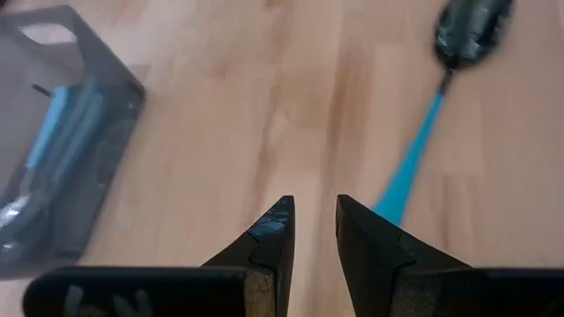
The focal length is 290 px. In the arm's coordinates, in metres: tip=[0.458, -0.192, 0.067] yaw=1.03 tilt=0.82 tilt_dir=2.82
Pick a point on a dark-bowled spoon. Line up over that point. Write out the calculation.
Dark-bowled spoon: pixel (423, 140)
Spot straight below the gripper: (328, 242)
Gap right in the image ≈ 0.063 m
Gap up in the image ≈ 0.056 m
Image right, in the arm's axes = (cos(yaw), sin(yaw)) = (cos(1.03), sin(1.03)) = (0.515, 0.857)
Image up, in the arm's axes = (-sin(yaw), cos(yaw)) = (-0.857, 0.515)
Move = gap right * image right + gap up * image up = 0.063 * (0.515, 0.857) + 0.056 * (-0.857, 0.515) = (-0.016, 0.083) m
Target = tip + move = (0.458, -0.192) + (-0.016, 0.083) = (0.442, -0.109) m
Distance to move = sqrt((-0.016)^2 + 0.083^2) = 0.085 m
Already lined up (within 0.02 m)? 0.085 >= 0.02, so no
